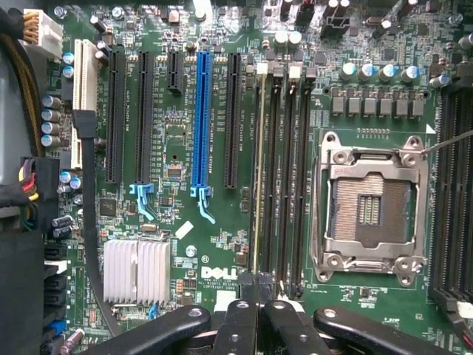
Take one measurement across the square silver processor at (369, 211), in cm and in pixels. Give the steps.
Real size ~ 8.2 cm
Edges: (368, 271), (371, 148)
Size in pixels = sqrt((371 - 368)**2 + (271 - 148)**2) = 123 px
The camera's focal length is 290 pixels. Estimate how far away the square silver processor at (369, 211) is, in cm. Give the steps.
Depth = focal length * real size / size in pixels = 290 * 8.2 / 123 = 19.3 cm
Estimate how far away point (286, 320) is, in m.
0.097
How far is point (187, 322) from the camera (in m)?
0.093
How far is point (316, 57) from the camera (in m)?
0.196
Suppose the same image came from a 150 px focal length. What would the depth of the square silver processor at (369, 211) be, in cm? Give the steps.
Depth = focal length * real size / size in pixels = 150 * 8.2 / 123 = 10.0 cm
